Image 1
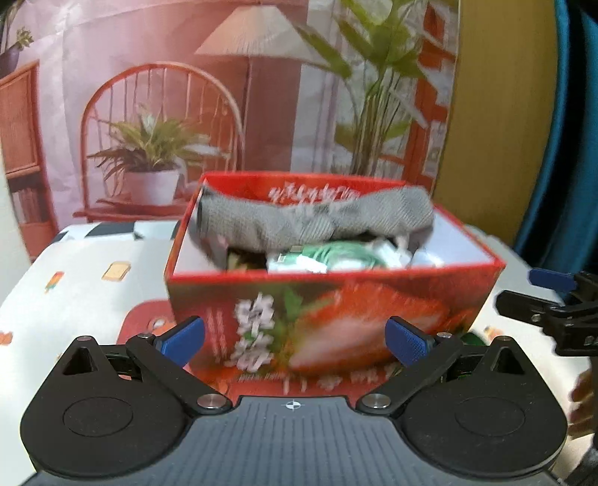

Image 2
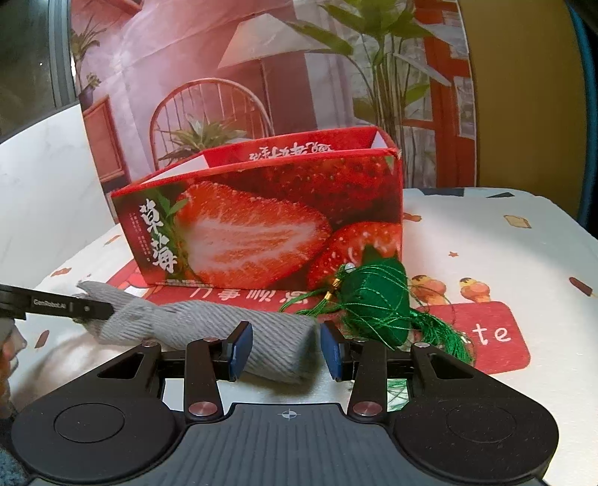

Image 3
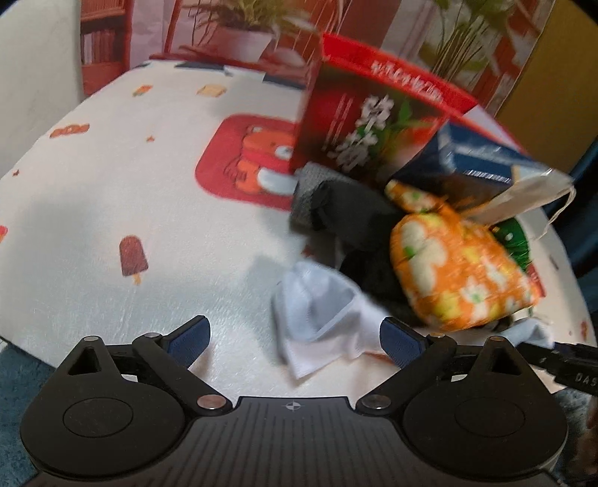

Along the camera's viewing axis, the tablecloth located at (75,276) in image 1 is 0.320 metres out.
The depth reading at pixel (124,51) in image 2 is 0.604 metres.
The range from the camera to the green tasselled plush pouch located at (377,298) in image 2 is 0.182 metres.
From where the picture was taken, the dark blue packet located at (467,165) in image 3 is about 0.168 metres away.
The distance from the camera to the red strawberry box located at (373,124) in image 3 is 0.224 metres.
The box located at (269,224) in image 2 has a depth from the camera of 0.247 metres.
